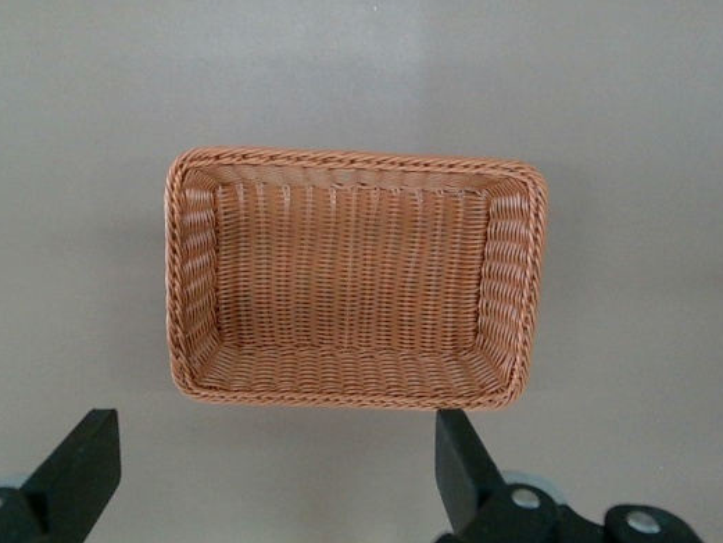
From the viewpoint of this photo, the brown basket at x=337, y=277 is 21.4 in away.
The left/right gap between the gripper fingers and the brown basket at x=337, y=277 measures 1.4 in right.
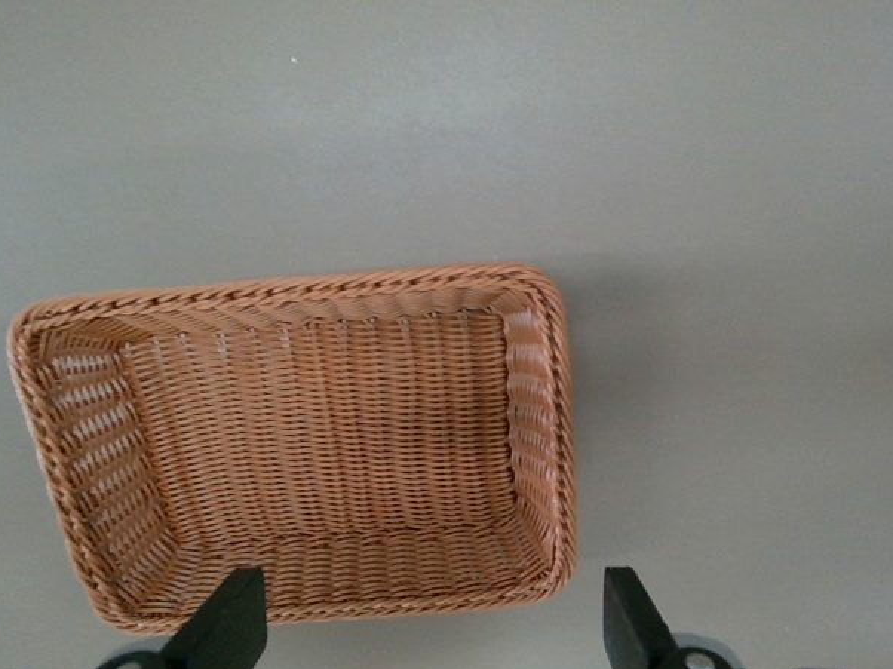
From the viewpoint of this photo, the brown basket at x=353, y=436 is 16.8 in away.
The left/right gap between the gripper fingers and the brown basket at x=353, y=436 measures 3.1 in left.
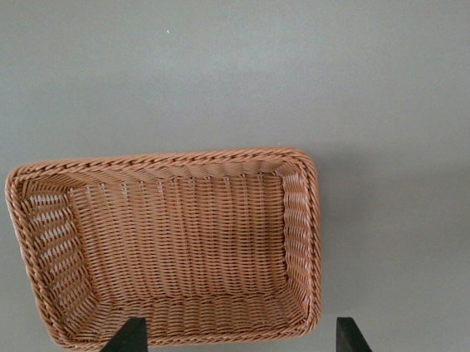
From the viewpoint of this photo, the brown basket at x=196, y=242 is 16.8 in away.
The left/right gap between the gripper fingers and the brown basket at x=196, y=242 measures 3.1 in left.
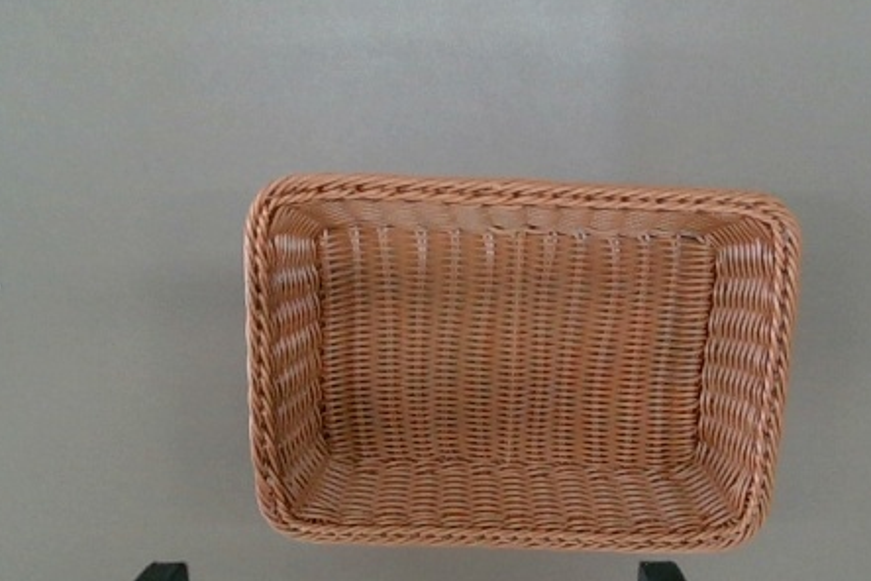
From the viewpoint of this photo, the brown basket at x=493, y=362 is 21.0 in away.
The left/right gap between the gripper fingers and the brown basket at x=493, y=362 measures 1.2 in right.
